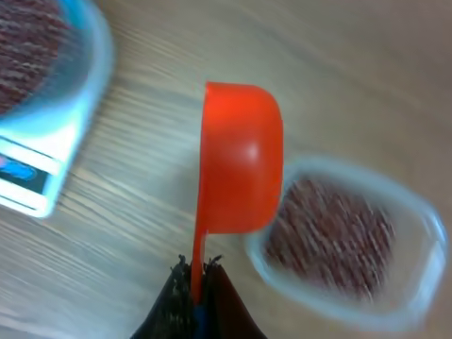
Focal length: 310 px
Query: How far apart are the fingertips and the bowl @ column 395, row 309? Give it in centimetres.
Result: 27.4cm
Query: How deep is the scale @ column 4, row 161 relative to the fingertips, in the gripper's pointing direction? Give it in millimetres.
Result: 197mm
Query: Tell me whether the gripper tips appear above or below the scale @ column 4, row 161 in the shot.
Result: below
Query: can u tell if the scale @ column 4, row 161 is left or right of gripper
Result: left
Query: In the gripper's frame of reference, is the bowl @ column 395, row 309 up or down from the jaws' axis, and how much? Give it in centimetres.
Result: down: 16.5cm
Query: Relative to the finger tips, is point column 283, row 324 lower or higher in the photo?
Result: lower
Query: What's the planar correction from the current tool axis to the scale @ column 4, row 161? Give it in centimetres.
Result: left: 19.7cm, down: 4.5cm
